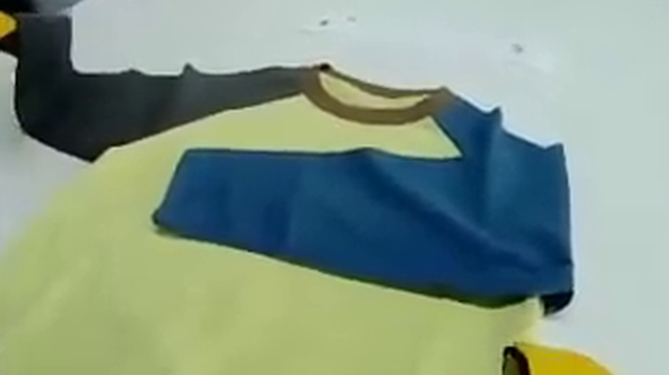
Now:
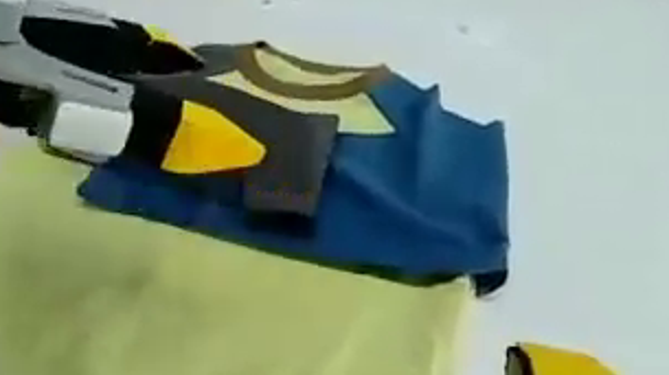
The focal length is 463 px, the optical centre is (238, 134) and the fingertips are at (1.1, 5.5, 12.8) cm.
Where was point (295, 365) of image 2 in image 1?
out of view
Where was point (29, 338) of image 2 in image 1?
[102, 363]
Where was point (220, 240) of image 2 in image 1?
[295, 265]
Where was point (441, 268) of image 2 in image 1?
[512, 290]
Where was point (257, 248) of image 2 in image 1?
[332, 273]
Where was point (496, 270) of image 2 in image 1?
[563, 291]
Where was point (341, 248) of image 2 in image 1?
[414, 272]
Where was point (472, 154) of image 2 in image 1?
[536, 177]
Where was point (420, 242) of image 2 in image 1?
[490, 264]
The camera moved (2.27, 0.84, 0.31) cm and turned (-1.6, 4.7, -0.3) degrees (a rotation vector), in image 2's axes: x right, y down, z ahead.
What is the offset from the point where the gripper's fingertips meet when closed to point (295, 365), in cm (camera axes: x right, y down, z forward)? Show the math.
In image 1: out of view, so can't triangulate
Depth ≈ 20.2 cm
Right of the camera ≈ 2.7 cm
Down from the camera ≈ 11.1 cm
From the fingertips = (right, down, depth) - fingertips = (2.7, 11.1, 20.2) - (1.1, 5.5, 12.8) = (1.6, 5.6, 7.4) cm
Between the fingers? no
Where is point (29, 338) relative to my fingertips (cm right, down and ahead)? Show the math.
In image 1: (102, 363)
Lens distortion: too large to triangulate
Depth ≈ 22.2 cm
Right of the camera ≈ -11.7 cm
Down from the camera ≈ 11.5 cm
From the fingertips = (right, down, depth) - fingertips = (-11.7, 11.5, 22.2) - (1.1, 5.5, 12.8) = (-12.8, 6.0, 9.4) cm
Between the fingers? no
